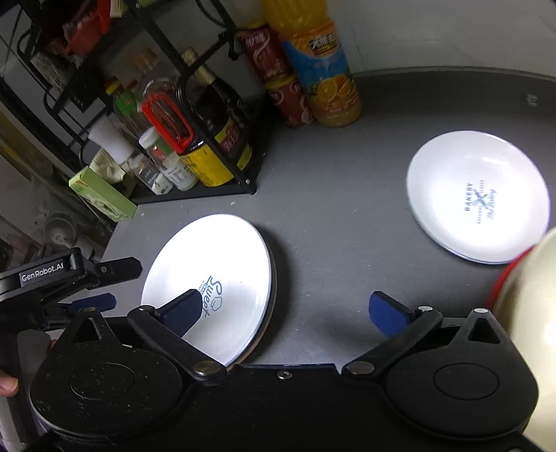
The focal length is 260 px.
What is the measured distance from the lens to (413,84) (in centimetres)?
32.2

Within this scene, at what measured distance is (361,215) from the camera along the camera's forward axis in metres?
0.28

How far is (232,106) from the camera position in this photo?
377 mm

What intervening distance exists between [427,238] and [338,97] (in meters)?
0.22

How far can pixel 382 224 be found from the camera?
262 mm

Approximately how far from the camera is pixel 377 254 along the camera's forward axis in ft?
0.81

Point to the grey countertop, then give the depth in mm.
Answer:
(340, 223), 287 mm

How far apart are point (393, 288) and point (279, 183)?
0.21 m

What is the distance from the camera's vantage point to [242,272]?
0.29 meters

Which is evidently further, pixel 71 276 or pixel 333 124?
pixel 333 124

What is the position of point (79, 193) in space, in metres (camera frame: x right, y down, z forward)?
(-0.449, -0.073, 0.457)

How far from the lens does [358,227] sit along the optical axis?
0.27m

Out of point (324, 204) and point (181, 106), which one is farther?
point (324, 204)

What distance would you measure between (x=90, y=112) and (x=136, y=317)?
839 millimetres

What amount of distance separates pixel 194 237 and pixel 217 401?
0.31m

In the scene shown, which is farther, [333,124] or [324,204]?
[333,124]

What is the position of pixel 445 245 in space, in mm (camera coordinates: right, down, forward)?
(147, 17, 193)

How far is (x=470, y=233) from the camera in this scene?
7.98 inches
